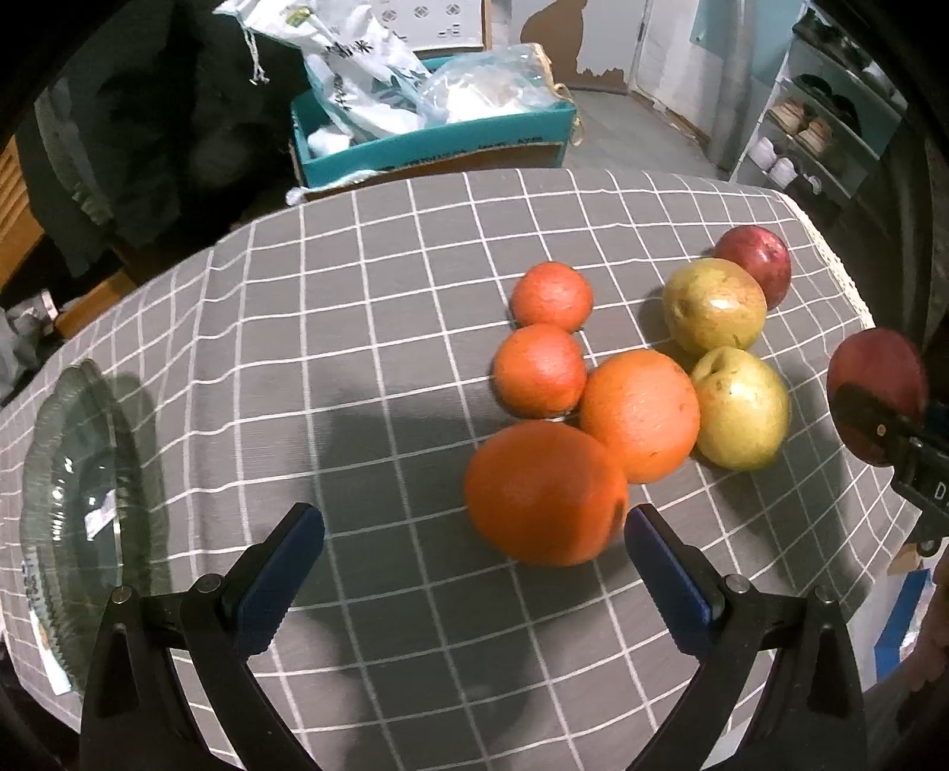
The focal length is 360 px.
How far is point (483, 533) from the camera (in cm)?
12.8
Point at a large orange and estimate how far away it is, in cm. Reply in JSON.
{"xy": [545, 493], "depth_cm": 11.5}
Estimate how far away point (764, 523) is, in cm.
16.0
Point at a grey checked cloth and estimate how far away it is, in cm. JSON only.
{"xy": [314, 357], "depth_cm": 18.8}
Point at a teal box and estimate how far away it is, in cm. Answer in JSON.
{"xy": [545, 127], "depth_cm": 35.8}
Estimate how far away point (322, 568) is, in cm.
14.7
